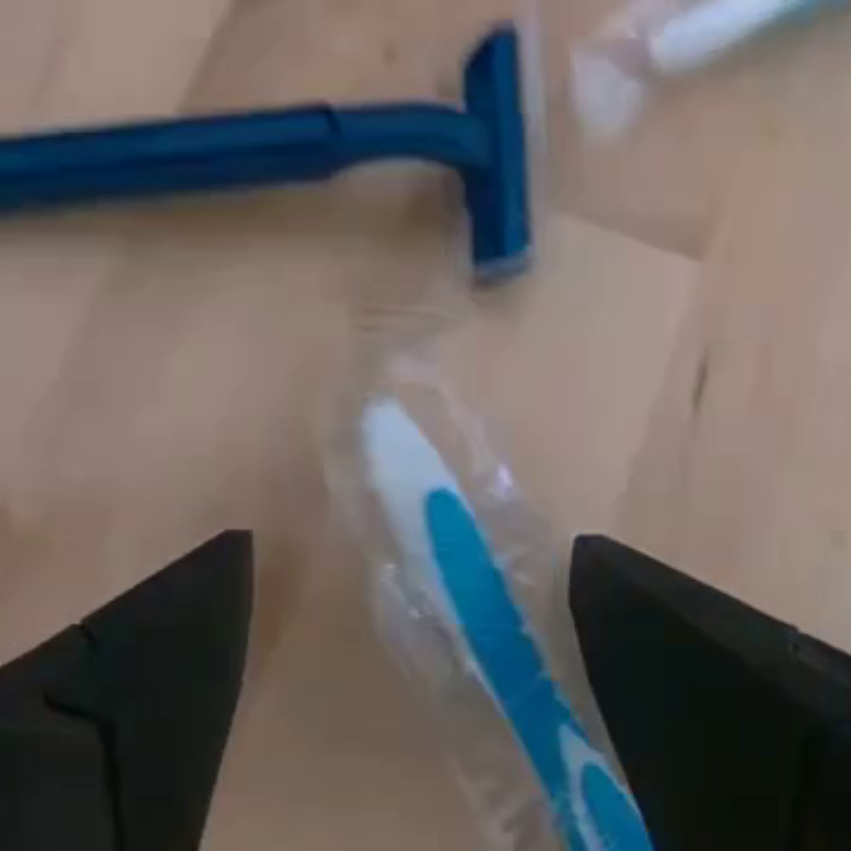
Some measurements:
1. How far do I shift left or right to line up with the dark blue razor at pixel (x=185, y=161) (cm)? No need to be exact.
4 cm left.
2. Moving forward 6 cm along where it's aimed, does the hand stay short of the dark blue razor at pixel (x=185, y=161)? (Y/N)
N
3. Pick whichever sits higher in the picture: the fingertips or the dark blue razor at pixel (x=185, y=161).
In the picture, the dark blue razor at pixel (x=185, y=161) appears higher than the fingertips.
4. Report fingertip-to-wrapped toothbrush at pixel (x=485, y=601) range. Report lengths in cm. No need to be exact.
Around 1 cm, I'd say.
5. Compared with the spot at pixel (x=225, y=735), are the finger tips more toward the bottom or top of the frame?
The finger tips are nearer the top of the frame than the spot at pixel (x=225, y=735).
